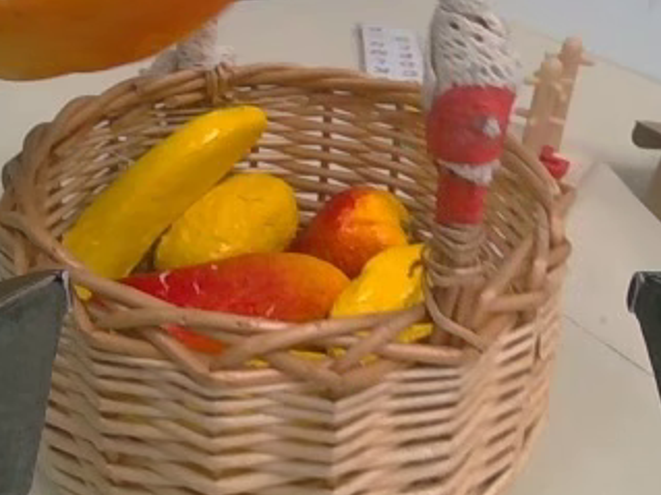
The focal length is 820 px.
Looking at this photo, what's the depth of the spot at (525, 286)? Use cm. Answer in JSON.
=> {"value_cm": 21.5}
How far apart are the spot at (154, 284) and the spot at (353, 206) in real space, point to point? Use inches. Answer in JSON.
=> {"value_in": 3.6}
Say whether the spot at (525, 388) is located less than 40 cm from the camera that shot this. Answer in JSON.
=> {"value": true}
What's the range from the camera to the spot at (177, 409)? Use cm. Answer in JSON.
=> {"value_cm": 19.1}
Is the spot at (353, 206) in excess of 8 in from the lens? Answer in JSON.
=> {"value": true}
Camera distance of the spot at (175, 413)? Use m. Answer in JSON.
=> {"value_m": 0.192}
